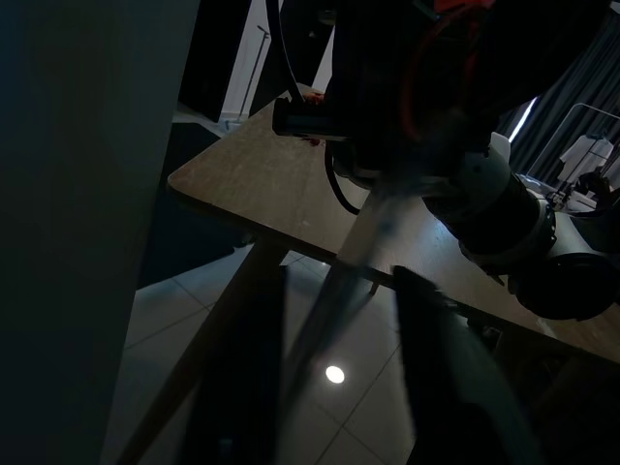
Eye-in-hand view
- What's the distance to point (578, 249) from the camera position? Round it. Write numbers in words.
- twenty-seven centimetres
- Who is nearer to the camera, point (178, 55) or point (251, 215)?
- point (178, 55)
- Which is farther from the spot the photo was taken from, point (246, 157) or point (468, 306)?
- point (246, 157)
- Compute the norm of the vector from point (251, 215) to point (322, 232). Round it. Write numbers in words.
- eight centimetres
